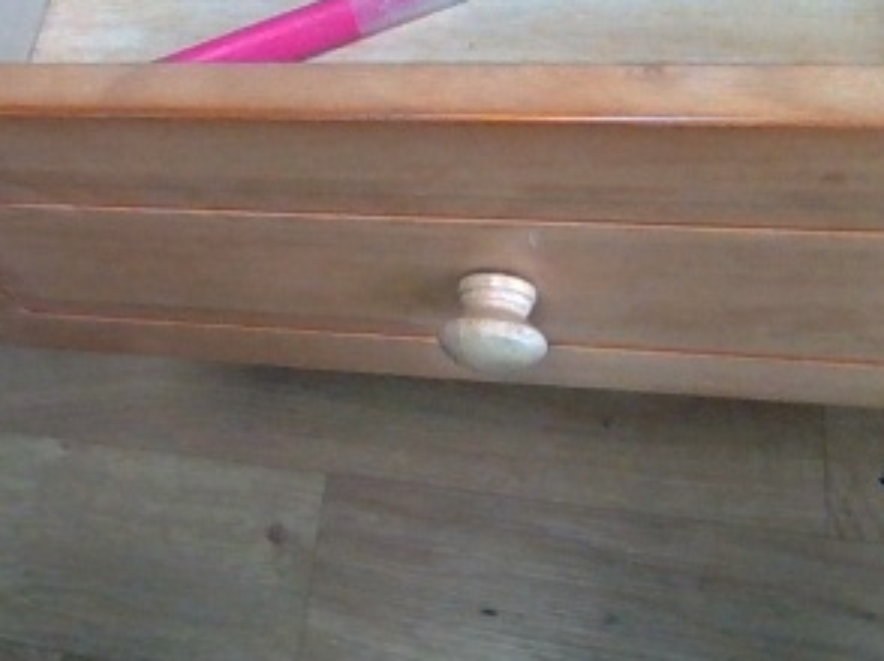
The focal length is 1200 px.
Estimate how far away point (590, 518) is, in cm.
58.1
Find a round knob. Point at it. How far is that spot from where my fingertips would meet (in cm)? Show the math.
Where the fingertips would meet: pixel (384, 463), depth ≈ 10.0 cm
Round knob: pixel (491, 338), depth ≈ 27.2 cm
Forward = object depth − fingertip depth = 27.2 − 10.0 = 17.2 cm
Right of the fingertips ≈ 3.8 cm
Down from the fingertips ≈ 1.0 cm
Distance = √(forward² + right² + down²) = √(17.2² + 3.8² + 1.0²) = 17.6 cm
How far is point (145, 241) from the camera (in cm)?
29.8
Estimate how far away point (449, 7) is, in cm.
37.7
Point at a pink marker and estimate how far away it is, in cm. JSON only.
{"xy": [305, 31], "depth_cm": 36.7}
